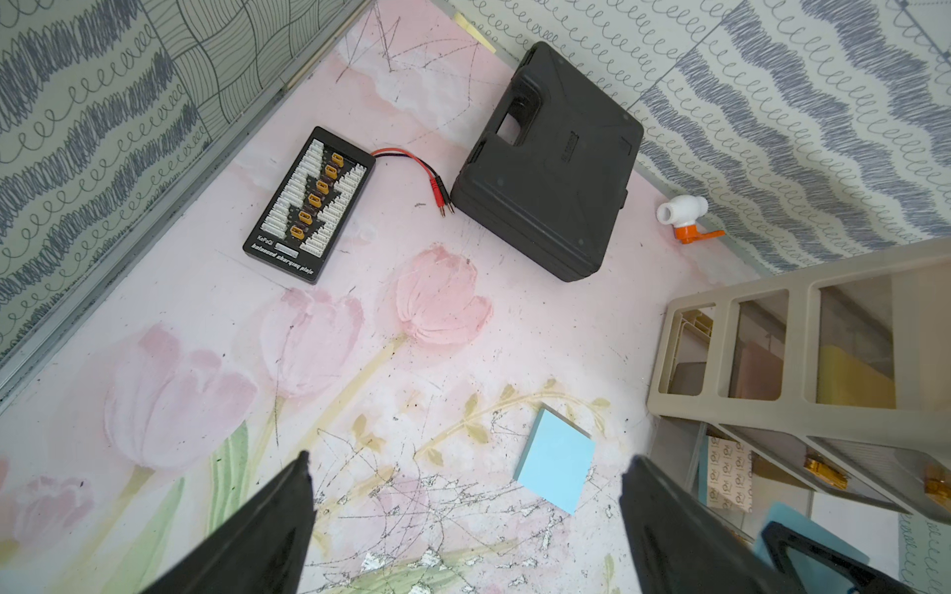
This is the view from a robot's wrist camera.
Input: Need the black charging board near (295, 233)'s length. Reply in plain English.
Output: Tip to tip, the black charging board near (295, 233) measures about 14 cm.
Input: Of the two, the black charging board near (295, 233) and the orange lever, which is closest to the camera? Reply in plain English.
Output: For the black charging board near (295, 233) versus the orange lever, closer to the camera is the black charging board.
